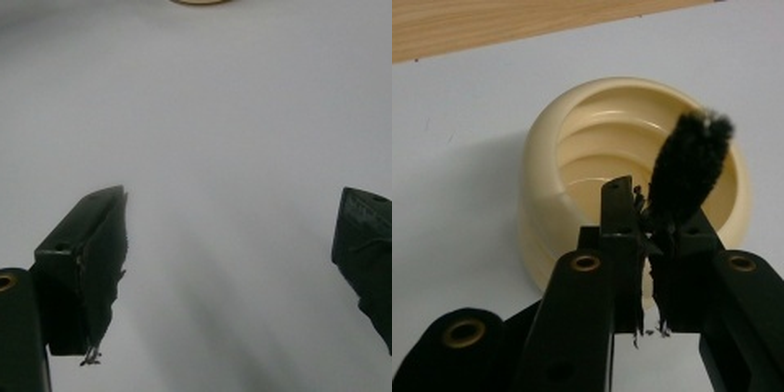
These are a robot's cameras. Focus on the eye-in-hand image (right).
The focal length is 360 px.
relative depth the spot at pixel (498,186) wrt the spot at pixel (669,272):
15 cm.
farther item, the spot at pixel (495,177) vs the spot at pixel (716,105):
The spot at pixel (716,105).
more distant: the spot at pixel (718,38) or the spot at pixel (443,101):
The spot at pixel (718,38).
3D distance between the spot at pixel (498,186) and the spot at pixel (718,38):
26 cm.
depth to the spot at pixel (690,263):
8 cm.
